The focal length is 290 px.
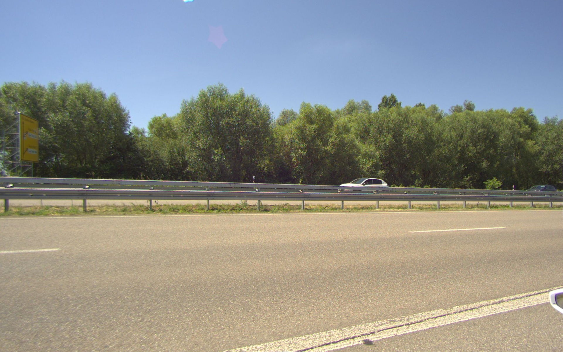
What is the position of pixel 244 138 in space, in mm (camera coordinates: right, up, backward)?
(-4019, 3982, -30103)

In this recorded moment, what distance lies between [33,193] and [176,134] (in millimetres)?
27040

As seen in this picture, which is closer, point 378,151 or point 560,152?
point 378,151

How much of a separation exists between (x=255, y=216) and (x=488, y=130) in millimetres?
46163

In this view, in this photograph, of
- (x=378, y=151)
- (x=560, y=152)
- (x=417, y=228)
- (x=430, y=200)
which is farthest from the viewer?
(x=560, y=152)

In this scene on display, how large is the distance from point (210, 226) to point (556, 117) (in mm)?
65654

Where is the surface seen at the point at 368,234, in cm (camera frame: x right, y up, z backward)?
(205, -131, -697)

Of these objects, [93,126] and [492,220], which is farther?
[93,126]

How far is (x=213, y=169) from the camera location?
2785cm

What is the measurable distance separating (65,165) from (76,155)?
6.12 feet

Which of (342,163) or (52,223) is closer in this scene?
(52,223)

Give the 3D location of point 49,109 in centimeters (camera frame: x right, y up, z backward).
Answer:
(-2136, 597, -2631)

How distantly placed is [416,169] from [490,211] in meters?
25.6

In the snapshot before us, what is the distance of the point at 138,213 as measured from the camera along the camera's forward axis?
884 centimetres

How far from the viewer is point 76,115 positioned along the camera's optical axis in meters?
25.0

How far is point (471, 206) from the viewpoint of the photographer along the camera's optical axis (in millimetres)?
14931

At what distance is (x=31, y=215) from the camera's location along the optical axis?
7850 mm

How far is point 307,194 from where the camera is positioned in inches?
481

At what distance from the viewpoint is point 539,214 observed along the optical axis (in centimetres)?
1263

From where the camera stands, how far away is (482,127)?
139ft

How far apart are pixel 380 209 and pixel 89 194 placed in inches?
427

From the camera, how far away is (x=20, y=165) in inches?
1021

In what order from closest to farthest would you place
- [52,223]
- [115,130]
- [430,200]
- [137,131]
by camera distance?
[52,223] < [430,200] < [115,130] < [137,131]
